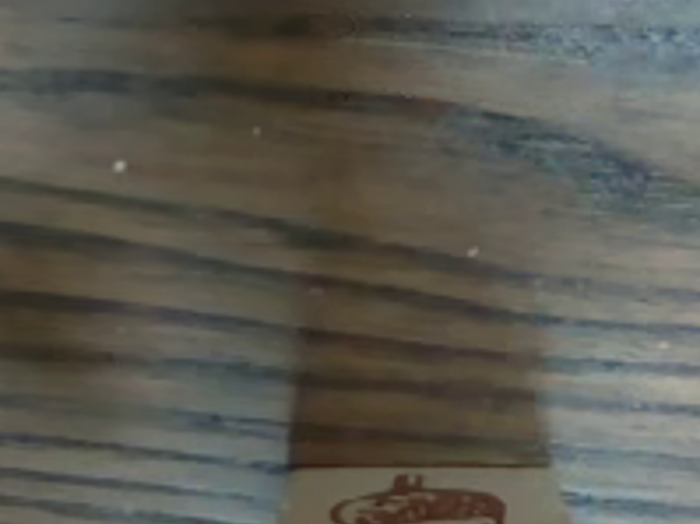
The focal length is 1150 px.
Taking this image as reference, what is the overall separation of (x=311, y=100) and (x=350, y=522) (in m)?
0.043

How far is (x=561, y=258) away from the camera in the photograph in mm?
122

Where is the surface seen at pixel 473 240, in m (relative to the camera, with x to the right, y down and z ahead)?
(0.013, -0.002, 0.122)

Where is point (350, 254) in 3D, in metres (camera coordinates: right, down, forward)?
(0.000, -0.001, 0.122)

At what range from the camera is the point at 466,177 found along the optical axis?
0.120 meters

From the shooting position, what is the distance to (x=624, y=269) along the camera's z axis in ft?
0.399

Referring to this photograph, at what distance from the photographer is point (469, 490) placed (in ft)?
0.397

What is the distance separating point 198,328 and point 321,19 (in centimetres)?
3.5

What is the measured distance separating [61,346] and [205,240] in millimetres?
20

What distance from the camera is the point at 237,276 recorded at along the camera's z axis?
0.404 ft

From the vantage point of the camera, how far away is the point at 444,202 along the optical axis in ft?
0.396

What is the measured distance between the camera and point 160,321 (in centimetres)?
12.5

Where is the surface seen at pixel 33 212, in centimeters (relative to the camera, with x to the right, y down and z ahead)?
(-3.3, -0.5, 12.2)

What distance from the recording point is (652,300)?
12.2 cm

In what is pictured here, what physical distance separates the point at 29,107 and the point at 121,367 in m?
0.028

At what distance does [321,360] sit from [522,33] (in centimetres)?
4.0

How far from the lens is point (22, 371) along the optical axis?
0.126 m

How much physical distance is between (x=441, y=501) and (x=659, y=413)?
0.027 m
